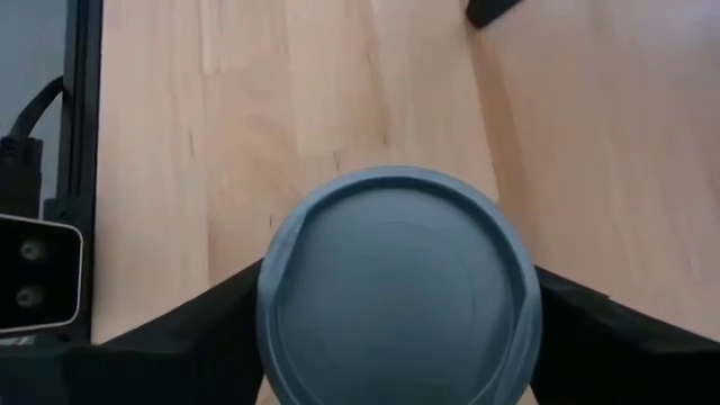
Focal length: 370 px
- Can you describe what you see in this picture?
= A round, blue-grey lid-like object sits between two black gripper fingers above a light wooden surface, with some black equipment and a cable along the left side.
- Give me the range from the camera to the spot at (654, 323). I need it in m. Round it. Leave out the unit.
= 0.06
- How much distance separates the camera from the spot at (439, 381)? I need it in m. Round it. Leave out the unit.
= 0.08
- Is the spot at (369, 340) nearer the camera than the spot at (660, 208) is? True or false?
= true
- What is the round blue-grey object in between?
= The black gripper fingers
